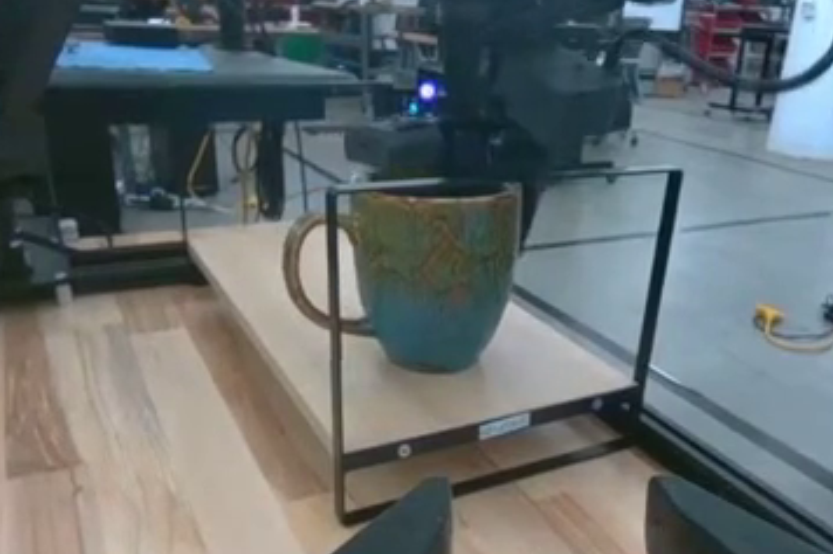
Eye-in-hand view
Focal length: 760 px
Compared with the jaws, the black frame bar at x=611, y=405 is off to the right.
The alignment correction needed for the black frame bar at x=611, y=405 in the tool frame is 2.9 inches to the right and 5.2 inches down.
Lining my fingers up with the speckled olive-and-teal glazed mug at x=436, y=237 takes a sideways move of 1.3 inches to the left.
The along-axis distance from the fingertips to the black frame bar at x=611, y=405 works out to 13.8 inches.
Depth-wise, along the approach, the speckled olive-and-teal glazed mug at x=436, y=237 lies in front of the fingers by 12.7 inches.
